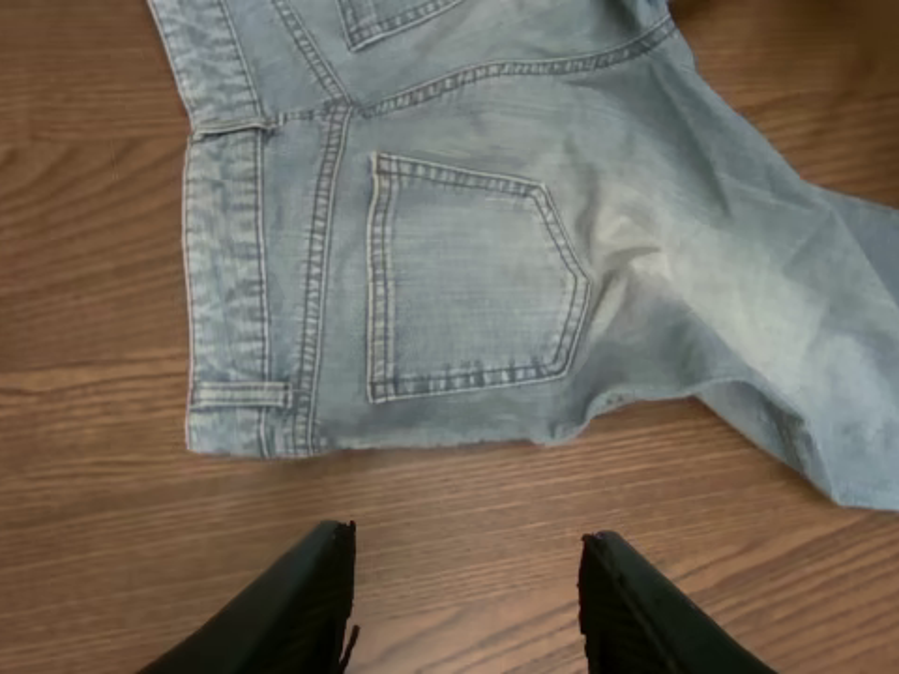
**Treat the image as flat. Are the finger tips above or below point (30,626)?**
above

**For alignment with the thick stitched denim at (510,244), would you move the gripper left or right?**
right

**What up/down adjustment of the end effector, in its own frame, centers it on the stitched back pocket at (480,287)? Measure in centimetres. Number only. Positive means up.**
-5.9

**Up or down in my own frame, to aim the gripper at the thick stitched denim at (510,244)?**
down

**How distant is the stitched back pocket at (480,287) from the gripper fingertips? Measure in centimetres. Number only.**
27.2

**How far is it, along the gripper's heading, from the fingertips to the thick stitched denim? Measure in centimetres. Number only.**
28.3

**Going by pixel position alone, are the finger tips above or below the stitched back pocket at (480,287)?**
below

